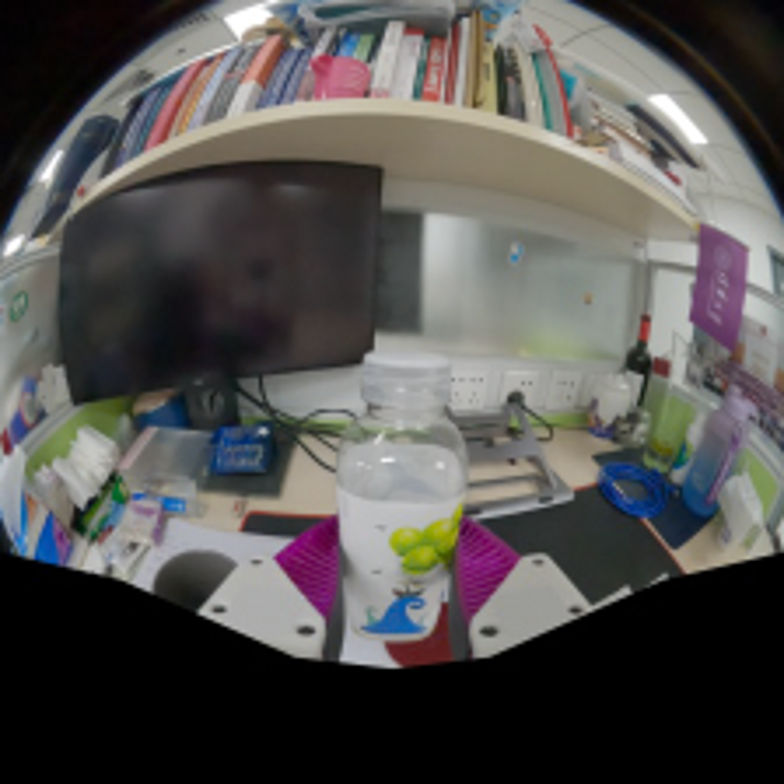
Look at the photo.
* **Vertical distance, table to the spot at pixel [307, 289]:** 26.8cm
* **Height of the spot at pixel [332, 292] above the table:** 26.2cm
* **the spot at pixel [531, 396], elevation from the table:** 7.3cm
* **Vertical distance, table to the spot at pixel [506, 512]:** 0.0cm
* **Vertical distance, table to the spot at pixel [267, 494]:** 0.0cm
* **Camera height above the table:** 28.9cm
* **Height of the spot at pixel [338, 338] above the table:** 19.3cm
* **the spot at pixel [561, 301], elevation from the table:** 26.8cm
